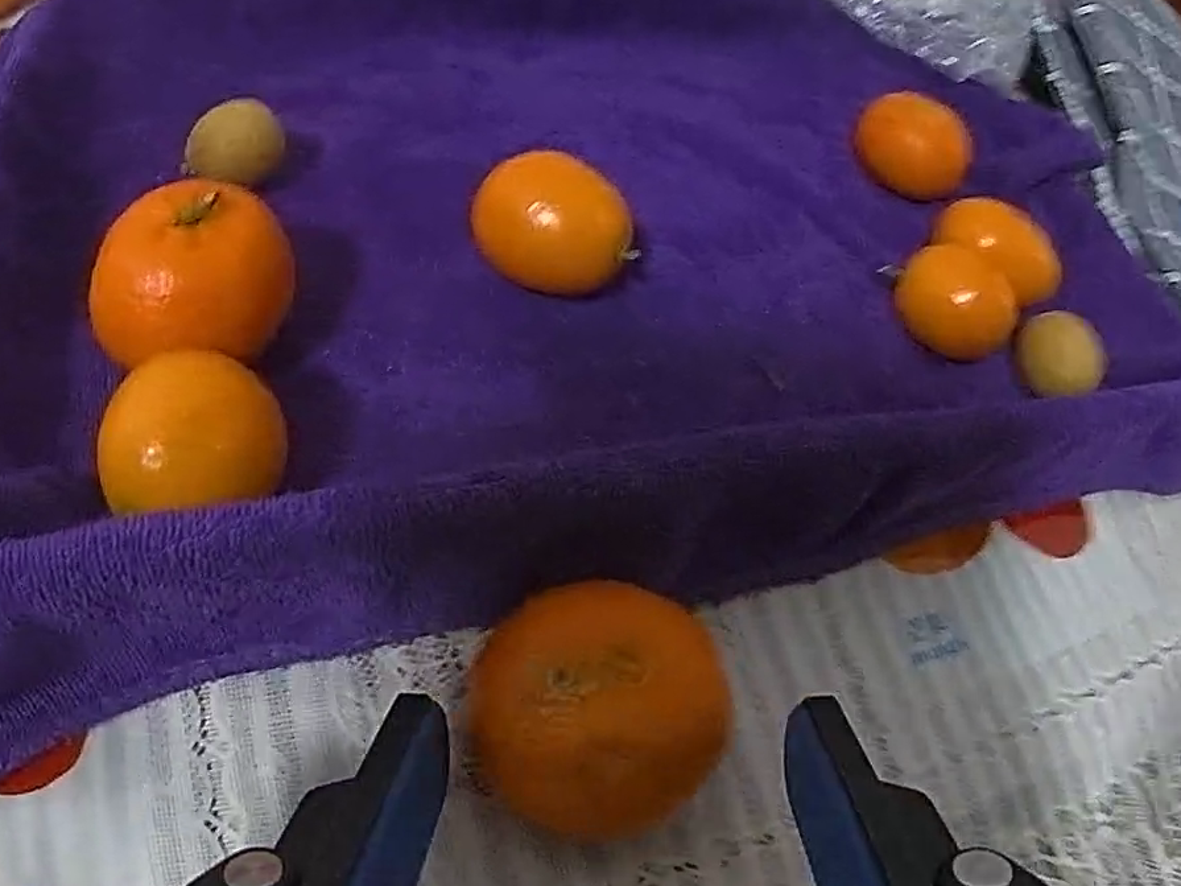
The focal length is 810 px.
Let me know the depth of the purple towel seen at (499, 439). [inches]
6.4 inches

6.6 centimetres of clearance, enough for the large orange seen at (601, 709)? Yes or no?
yes

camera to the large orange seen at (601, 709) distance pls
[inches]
4.4 inches

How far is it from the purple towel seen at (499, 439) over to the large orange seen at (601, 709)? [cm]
6.8 centimetres

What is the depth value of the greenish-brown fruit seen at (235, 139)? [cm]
16.6 centimetres

